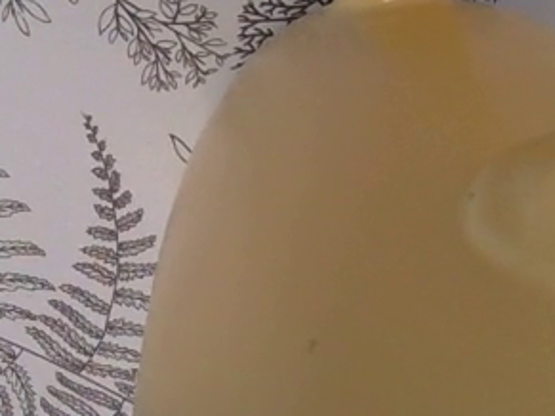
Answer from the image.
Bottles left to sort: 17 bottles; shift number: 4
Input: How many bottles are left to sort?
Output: 17 bottles
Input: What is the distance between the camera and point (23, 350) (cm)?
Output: 16.5 cm
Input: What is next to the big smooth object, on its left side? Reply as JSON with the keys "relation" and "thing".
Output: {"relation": "left of", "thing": "fern drawing"}
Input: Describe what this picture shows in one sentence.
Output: A smooth, rounded, yellowish-tan object fills much of the view in front of a pale surface printed with dark line drawings of ferns and leafy sprigs.
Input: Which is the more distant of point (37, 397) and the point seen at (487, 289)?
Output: point (37, 397)
